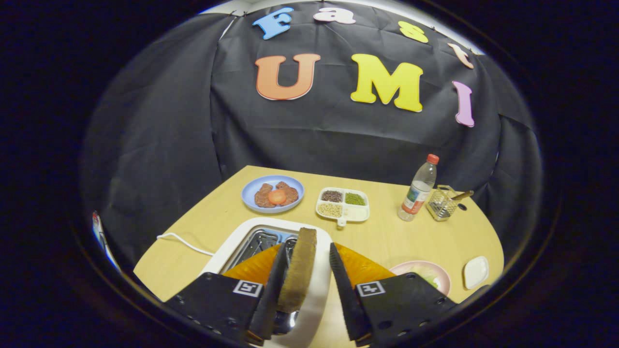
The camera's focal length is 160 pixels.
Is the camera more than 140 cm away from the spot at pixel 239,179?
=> no
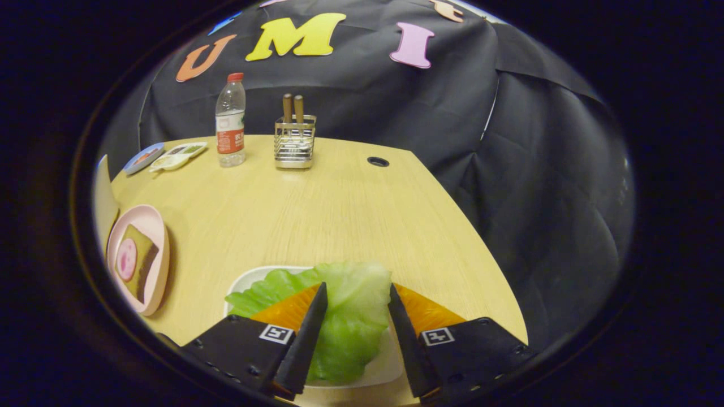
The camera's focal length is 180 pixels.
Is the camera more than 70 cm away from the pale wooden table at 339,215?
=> no
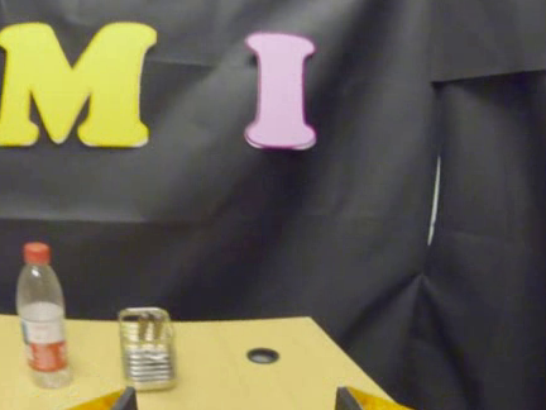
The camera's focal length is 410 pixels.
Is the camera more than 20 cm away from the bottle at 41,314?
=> yes
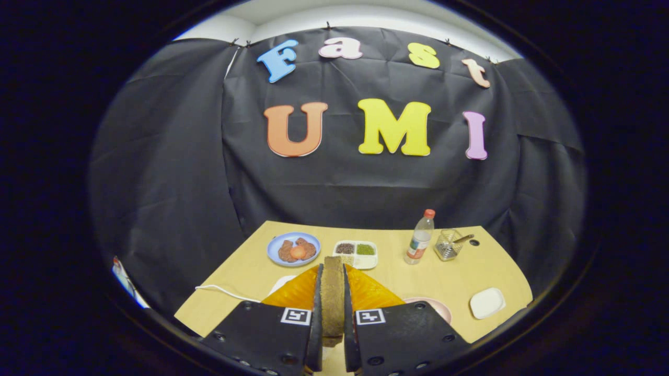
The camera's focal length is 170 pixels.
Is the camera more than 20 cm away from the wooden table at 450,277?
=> yes
